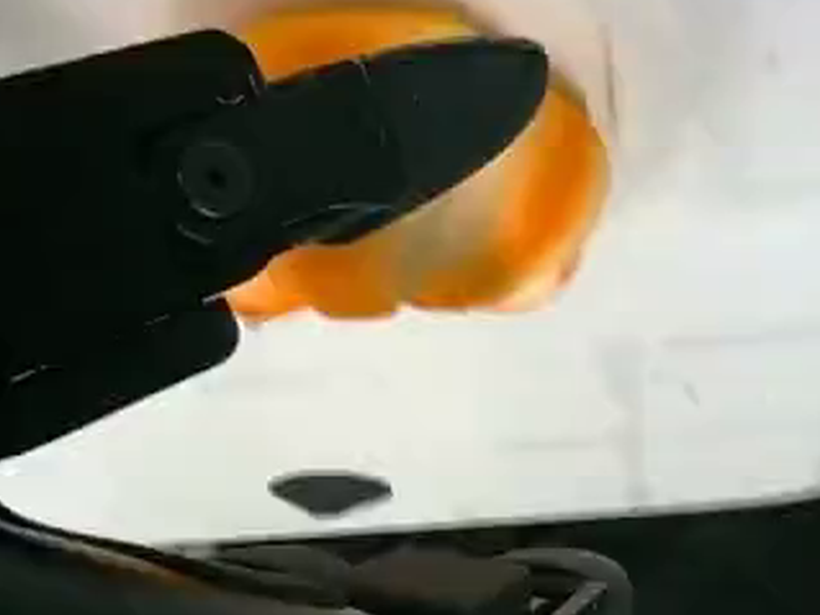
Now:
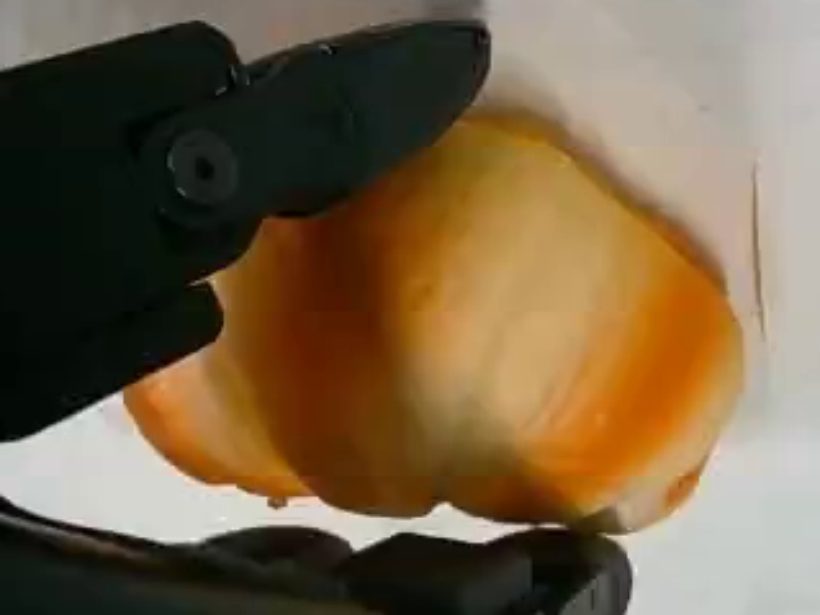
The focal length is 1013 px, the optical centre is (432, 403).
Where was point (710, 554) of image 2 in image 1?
[582, 316]
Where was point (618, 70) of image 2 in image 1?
out of view
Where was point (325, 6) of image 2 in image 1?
out of view
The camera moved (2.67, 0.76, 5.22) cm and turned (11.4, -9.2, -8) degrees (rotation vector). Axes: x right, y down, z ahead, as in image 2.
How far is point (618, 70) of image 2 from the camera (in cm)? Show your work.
In image 1: out of view, so can't triangulate
Estimated depth ≈ 13.9 cm
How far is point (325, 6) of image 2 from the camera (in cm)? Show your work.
In image 1: out of view, so can't triangulate
Estimated depth ≈ 14.0 cm
